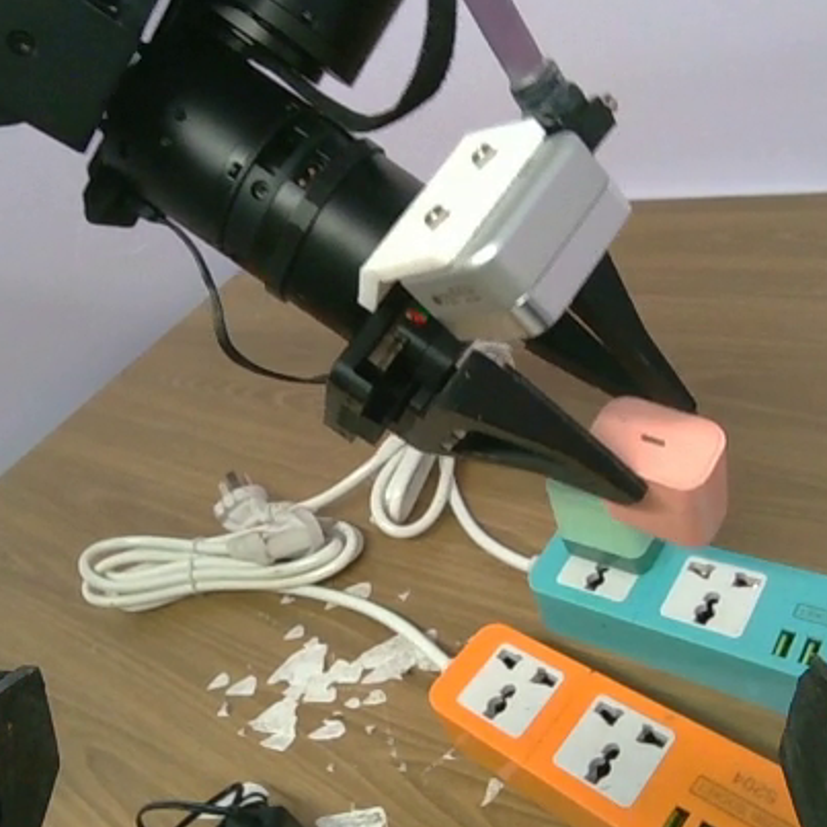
Question: If the pink plug gets towed away from the middle of the image, which side goes last, left or right?
Answer: left

Question: In a top-bottom mirrored copy of this photo, which side shows the teal power strip @ (x=731, y=622), right or left?
Answer: right

Question: Where, left or right, would the teal power strip @ (x=731, y=622) be in a left-right mirrored copy of the picture?
Answer: left

Question: For the orange power strip @ (x=676, y=799) to be kept by the crop, which half of the frame should be trimmed off, left or right?
Answer: left

